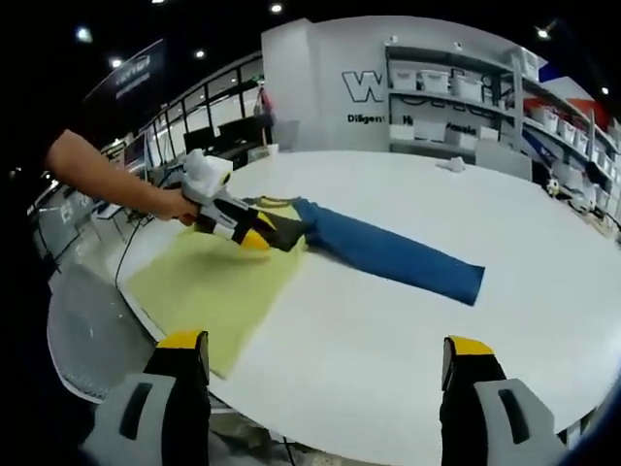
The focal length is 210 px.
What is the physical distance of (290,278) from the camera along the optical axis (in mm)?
302

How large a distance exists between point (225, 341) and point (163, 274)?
242mm

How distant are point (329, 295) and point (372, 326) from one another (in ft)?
0.238

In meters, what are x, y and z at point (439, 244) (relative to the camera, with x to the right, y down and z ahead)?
(0.213, 0.002, 0.331)

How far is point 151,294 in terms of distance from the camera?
28.1 centimetres

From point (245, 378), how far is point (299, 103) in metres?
2.887

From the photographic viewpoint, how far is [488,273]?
0.253 m

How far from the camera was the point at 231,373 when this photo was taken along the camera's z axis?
178 mm

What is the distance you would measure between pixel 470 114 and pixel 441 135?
683 mm

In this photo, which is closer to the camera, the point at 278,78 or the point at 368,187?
the point at 368,187

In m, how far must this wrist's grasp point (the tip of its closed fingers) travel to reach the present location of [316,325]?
0.112

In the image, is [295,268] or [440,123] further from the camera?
[440,123]

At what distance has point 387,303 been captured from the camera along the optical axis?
24.5cm

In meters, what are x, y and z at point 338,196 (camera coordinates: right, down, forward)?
(0.043, -0.124, 0.538)

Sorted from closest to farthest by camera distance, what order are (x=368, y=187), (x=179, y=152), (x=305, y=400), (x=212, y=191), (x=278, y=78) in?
(x=305, y=400)
(x=212, y=191)
(x=368, y=187)
(x=278, y=78)
(x=179, y=152)

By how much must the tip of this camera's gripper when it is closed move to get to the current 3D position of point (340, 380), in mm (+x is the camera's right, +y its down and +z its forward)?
(7, 81, 43)

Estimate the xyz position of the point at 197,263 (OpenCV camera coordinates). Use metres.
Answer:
(-0.243, 0.040, 0.347)

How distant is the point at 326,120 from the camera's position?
96.29 inches

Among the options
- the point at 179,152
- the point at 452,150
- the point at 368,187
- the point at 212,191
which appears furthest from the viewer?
the point at 179,152

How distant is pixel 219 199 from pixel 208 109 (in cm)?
471.9

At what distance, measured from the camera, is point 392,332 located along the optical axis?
210mm

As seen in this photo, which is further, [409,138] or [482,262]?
[409,138]

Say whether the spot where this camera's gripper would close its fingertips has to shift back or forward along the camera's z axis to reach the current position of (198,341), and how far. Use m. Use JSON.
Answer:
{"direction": "back", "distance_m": 0.048}

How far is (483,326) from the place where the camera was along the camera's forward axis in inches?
7.23

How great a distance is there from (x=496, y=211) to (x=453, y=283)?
1.230ft

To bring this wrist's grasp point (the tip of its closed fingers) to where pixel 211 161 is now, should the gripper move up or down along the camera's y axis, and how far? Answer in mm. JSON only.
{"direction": "up", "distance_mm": 177}

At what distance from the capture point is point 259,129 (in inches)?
96.18
